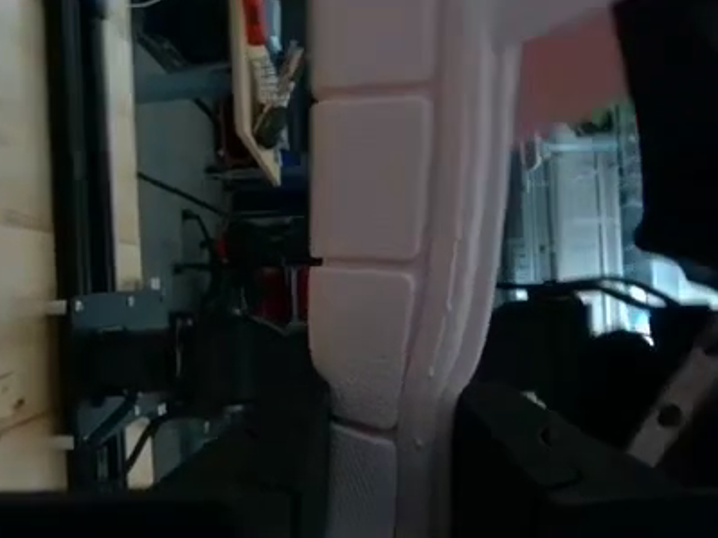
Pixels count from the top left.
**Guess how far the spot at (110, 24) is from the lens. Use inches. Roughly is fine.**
23 inches

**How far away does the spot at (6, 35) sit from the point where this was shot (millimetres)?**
408 millimetres

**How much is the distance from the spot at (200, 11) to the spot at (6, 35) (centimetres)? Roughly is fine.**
189 centimetres

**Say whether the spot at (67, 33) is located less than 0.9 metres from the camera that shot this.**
yes

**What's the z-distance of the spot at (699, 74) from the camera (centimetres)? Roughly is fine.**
12 centimetres

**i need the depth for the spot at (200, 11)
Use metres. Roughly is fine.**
2.10 metres

